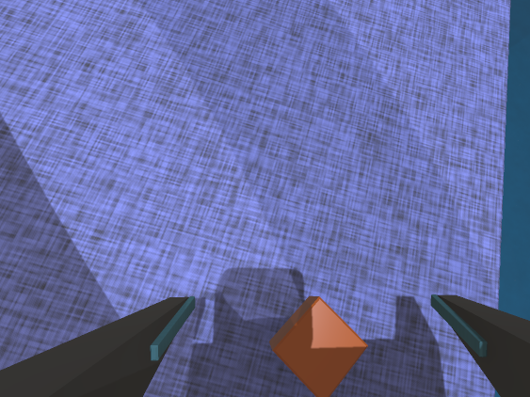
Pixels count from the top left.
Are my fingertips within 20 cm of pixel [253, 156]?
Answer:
yes
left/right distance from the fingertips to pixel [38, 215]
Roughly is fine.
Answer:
12 cm left
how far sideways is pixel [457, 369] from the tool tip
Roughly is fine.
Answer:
7 cm right
